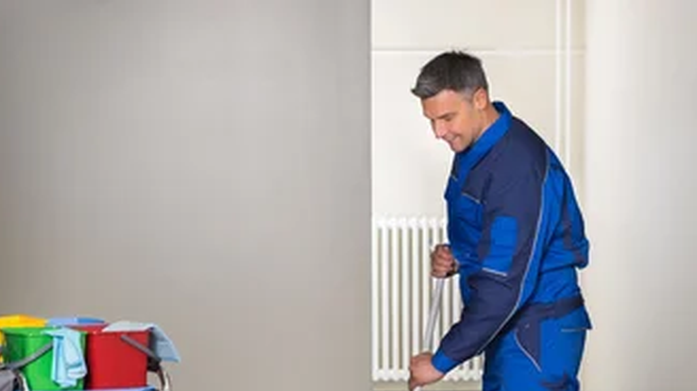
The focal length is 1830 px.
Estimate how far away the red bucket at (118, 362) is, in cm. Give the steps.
Endpoints: (86, 359), (148, 359)
Physical size ≈ 12.8 cm
Size in the image = 148 - 86 = 62 px
Distance = focal length · physical size / size in the image = 1830 · 12.8 / 62 = 377.8 cm
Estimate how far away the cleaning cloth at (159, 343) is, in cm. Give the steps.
Endpoints: (108, 323), (180, 361)
Physical size ≈ 17.0 cm
Size in the image = √((180 - 108)² + (361 - 323)²) = 81 px
Distance = focal length · physical size / size in the image = 1830 · 17.0 / 81 = 384.1 cm
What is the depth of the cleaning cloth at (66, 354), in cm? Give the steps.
Endpoints: (64, 327), (69, 389)
Physical size ≈ 12.4 cm
Size in the image = √((69 - 64)² + (389 - 327)²) = 62 px
Distance = focal length · physical size / size in the image = 1830 · 12.4 / 62 = 366.0 cm
